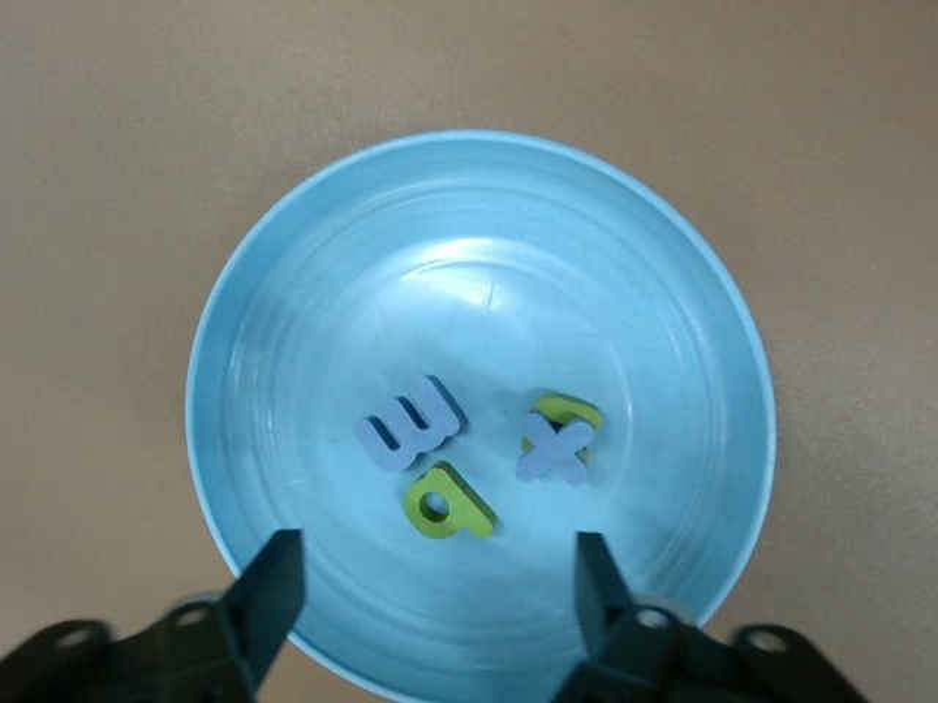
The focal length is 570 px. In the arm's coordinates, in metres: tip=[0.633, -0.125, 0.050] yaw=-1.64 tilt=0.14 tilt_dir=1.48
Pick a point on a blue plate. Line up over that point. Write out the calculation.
Blue plate: at (500, 264)
Spot straight below the gripper: (462, 517)
Offset right in the picture ≈ 0.015 m
Offset up in the picture ≈ 0.091 m
Picture right, in the arm's axes = (cos(yaw), sin(yaw)) = (cos(-1.64), sin(-1.64)) = (-0.069, -0.998)
Picture up, in the arm's axes = (-sin(yaw), cos(yaw)) = (0.998, -0.069)
Move = offset right × picture right + offset up × picture up = 0.015 × (-0.069, -0.998) + 0.091 × (0.998, -0.069) = (0.090, -0.021) m
Target = tip + move = (0.633, -0.125) + (0.090, -0.021) = (0.723, -0.146) m
Distance to move = √(0.090² + (-0.021)²) = 0.092 m
Lined up to begin with (within 0.02 m)? 0.092 ≥ 0.02, so no
